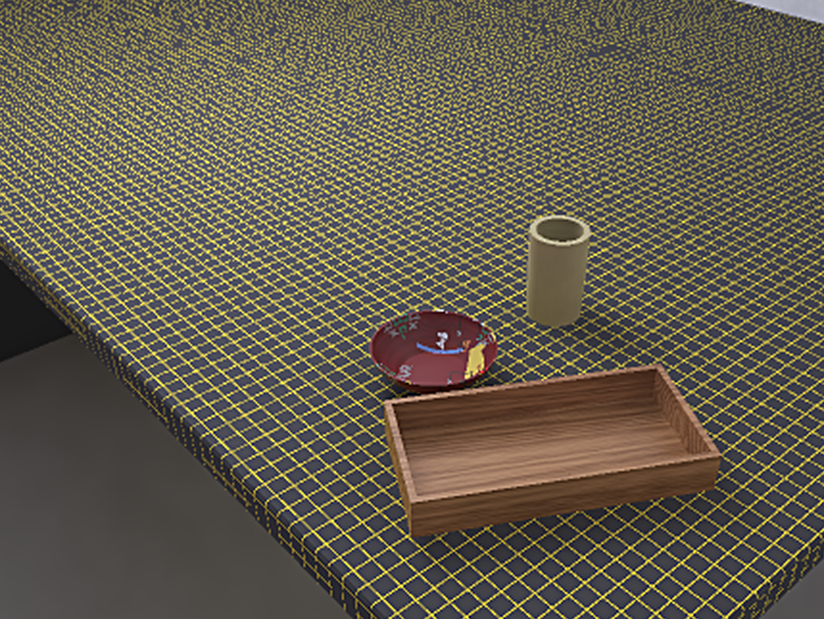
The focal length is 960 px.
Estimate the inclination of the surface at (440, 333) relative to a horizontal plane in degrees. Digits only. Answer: 46
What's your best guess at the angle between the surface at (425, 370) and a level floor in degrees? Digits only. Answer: 0
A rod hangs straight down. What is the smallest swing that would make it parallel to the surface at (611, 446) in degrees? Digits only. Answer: 90
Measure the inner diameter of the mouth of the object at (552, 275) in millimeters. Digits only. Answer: 36
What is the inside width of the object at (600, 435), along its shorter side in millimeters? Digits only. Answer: 86
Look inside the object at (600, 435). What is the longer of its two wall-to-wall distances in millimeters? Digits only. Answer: 183
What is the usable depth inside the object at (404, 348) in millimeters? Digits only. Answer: 23
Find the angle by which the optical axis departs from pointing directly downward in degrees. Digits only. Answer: 56
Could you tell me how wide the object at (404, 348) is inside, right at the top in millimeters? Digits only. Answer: 88
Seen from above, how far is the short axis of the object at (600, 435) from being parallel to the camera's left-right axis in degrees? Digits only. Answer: 80
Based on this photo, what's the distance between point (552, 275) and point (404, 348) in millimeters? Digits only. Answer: 123
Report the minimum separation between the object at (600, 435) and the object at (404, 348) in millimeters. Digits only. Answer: 9
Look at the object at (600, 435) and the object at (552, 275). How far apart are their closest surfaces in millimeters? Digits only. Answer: 96
